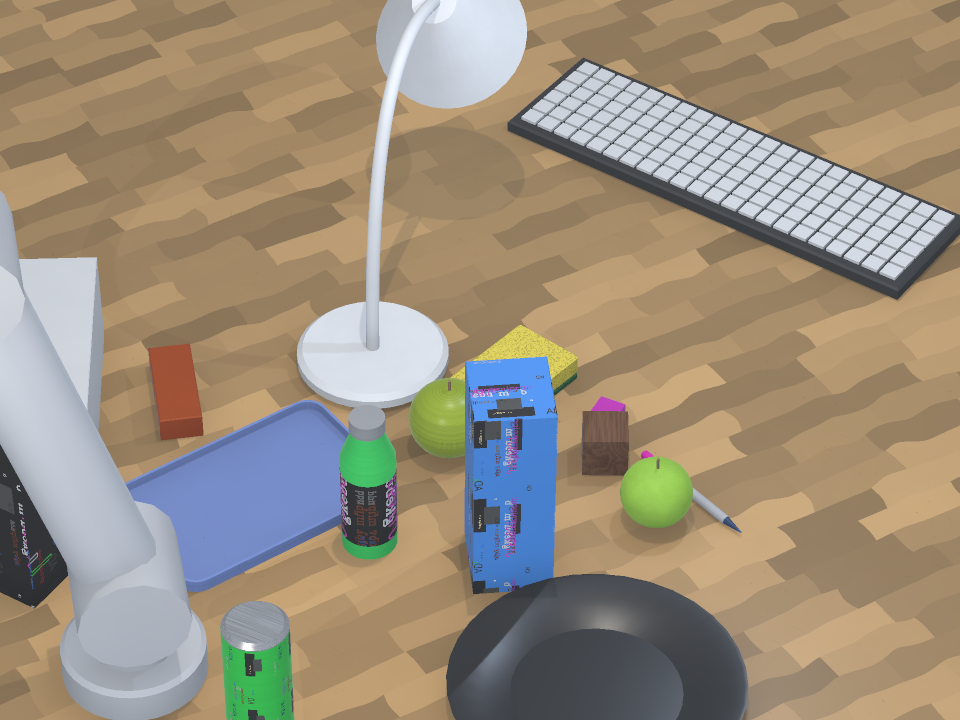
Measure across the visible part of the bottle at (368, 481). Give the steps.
True size ≈ 4.6 cm
Edges: (340, 483), (396, 481)
Size in pixels = √((396 − 340)² + (483 − 481)²) = 56 px
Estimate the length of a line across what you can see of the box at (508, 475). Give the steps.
True size ≈ 7.4 cm
Edges: (465, 475), (555, 475)
Size in pixels = 555 − 465 = 90 px
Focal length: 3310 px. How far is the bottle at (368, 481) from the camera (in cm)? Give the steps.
Distance = focal length × true size / size in pixels = 3310 × 4.6 / 56 = 271.9 cm
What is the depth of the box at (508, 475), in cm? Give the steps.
Distance = focal length × true size / size in pixels = 3310 × 7.4 / 90 = 272.2 cm
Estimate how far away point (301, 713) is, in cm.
263.7
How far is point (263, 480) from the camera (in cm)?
283.4
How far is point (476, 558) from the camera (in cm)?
270.9
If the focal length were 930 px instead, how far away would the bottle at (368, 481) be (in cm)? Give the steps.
Distance = focal length × true size / size in pixels = 930 × 4.6 / 56 = 76.4 cm
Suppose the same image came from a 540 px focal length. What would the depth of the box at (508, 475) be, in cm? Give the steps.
Distance = focal length × true size / size in pixels = 540 × 7.4 / 90 = 44.4 cm
